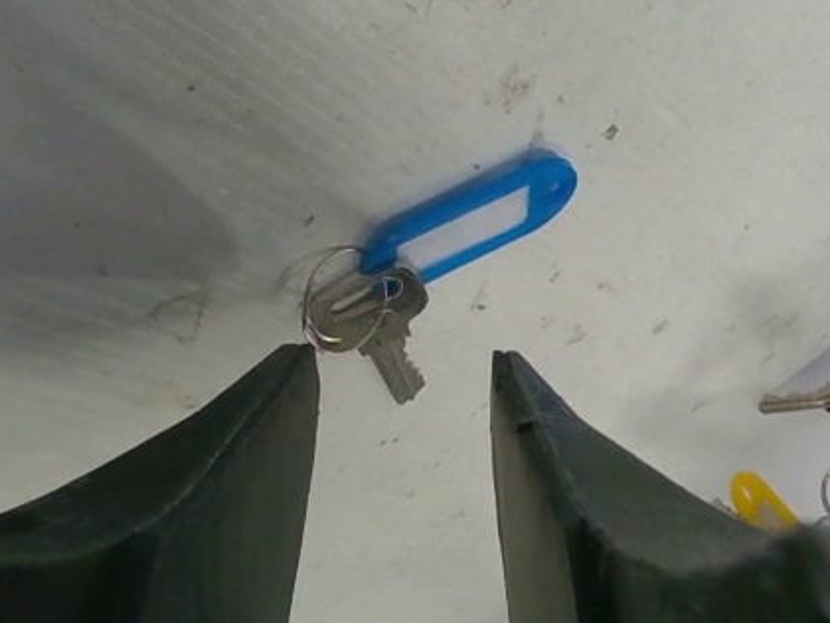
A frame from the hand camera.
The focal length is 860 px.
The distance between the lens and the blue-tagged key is 177 millimetres.
